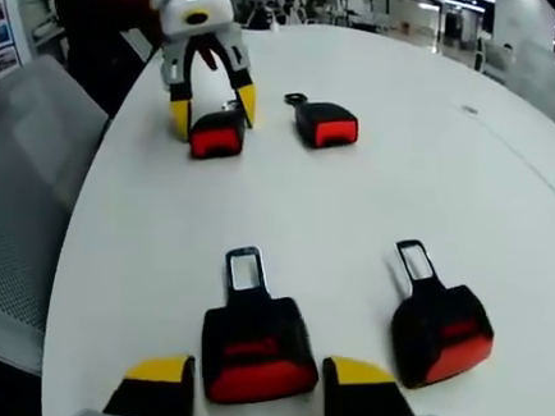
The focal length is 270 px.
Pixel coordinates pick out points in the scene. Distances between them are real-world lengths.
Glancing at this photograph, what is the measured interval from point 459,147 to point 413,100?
14.5 centimetres

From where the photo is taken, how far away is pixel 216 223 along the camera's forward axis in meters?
0.191

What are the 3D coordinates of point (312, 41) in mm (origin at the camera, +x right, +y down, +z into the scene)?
(133, -575, 802)

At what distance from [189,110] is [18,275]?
23.9cm

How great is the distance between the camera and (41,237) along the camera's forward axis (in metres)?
0.186

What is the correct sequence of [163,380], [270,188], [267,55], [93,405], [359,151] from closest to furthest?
[163,380] < [93,405] < [270,188] < [359,151] < [267,55]

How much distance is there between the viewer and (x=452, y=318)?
0.320 feet

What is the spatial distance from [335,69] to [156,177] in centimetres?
42.8

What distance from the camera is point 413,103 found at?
36.7 centimetres

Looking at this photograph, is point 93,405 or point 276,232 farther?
point 276,232

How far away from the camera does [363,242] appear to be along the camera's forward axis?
174 mm

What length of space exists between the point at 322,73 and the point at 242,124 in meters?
0.302

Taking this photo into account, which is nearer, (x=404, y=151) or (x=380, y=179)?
(x=380, y=179)

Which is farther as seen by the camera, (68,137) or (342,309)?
(68,137)

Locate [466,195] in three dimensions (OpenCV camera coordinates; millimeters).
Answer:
(177, -18, 209)

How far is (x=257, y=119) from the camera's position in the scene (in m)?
0.315

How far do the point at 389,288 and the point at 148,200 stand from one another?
198 millimetres

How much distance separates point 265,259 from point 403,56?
2.704 feet

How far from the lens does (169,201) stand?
0.212 meters

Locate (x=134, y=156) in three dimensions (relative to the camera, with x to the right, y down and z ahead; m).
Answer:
(-0.160, -0.063, 0.276)

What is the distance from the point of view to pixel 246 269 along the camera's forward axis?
0.529 feet

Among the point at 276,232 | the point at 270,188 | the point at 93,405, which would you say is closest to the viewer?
the point at 93,405

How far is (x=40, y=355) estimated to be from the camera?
0.378 ft
